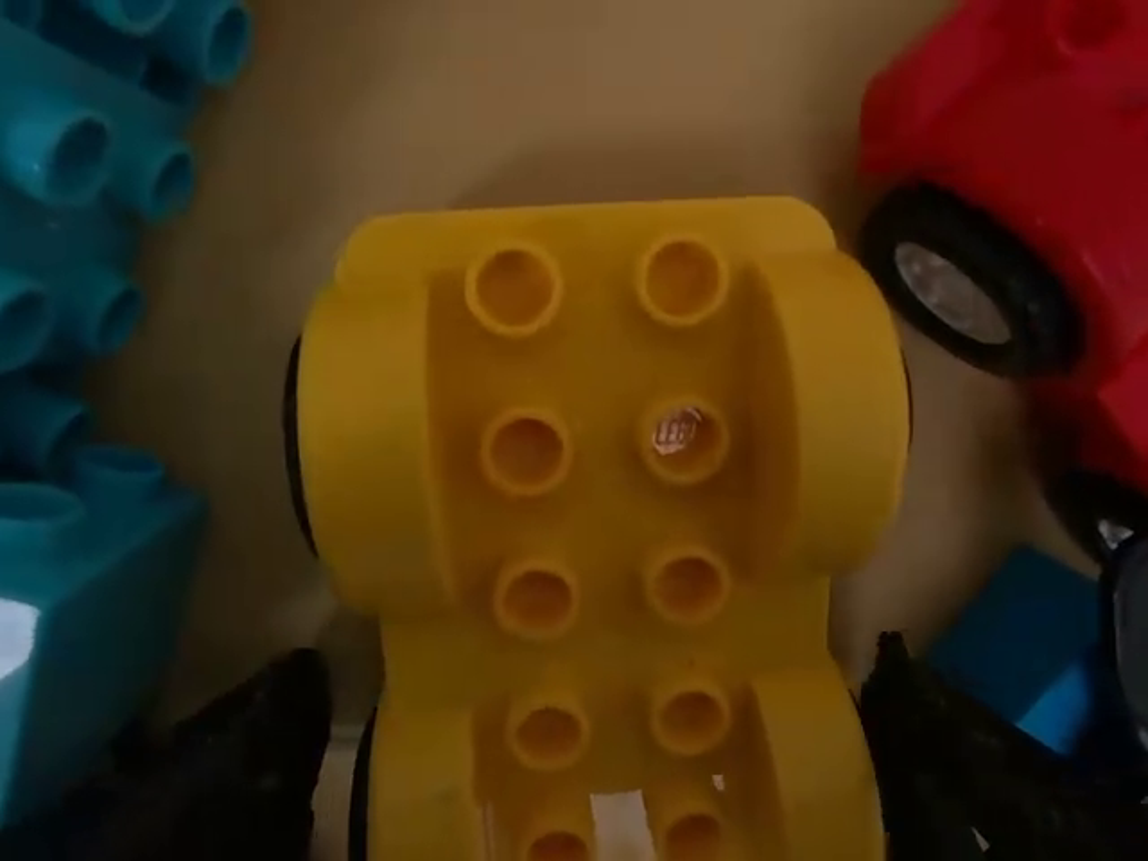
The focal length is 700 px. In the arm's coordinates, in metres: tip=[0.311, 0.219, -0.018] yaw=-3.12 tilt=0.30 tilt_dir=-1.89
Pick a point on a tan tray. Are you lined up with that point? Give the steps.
Tan tray: pixel (539, 92)
Spot straight below the gripper: (592, 691)
Error right in the image ≈ -0.005 m
Error up in the image ≈ 0.077 m
Image right, in the arm's axes = (cos(yaw), sin(yaw)) = (cos(-3.12), sin(-3.12)) = (-1.000, -0.022)
Image up, in the arm's axes = (-sin(yaw), cos(yaw)) = (0.022, -1.000)
Move = error right * image right + error up * image up = -0.005 * (-1.000, -0.022) + 0.077 * (0.022, -1.000) = (0.007, -0.077) m
Goal = tip + move = (0.311, 0.219) + (0.007, -0.077) = (0.318, 0.142) m
Length of the move = sqrt(0.007^2 + (-0.077)^2) = 0.077 m
Lined up (within 0.02 m)? 0.077 >= 0.02, so no
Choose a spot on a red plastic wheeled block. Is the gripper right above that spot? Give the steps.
Red plastic wheeled block: pixel (1023, 126)
Spot straight below the gripper: (592, 691)
Error right in the image ≈ 0.045 m
Error up in the image ≈ 0.069 m
Image right, in the arm's axes = (cos(yaw), sin(yaw)) = (cos(-3.12), sin(-3.12)) = (-1.000, -0.022)
Image up, in the arm's axes = (-sin(yaw), cos(yaw)) = (0.022, -1.000)
Move = error right * image right + error up * image up = 0.045 * (-1.000, -0.022) + 0.069 * (0.022, -1.000) = (-0.043, -0.070) m
Goal = tip + move = (0.311, 0.219) + (-0.043, -0.070) = (0.268, 0.149) m
Length of the move = sqrt((-0.043)^2 + (-0.070)^2) = 0.082 m
Lined up (within 0.02 m)? 0.082 >= 0.02, so no
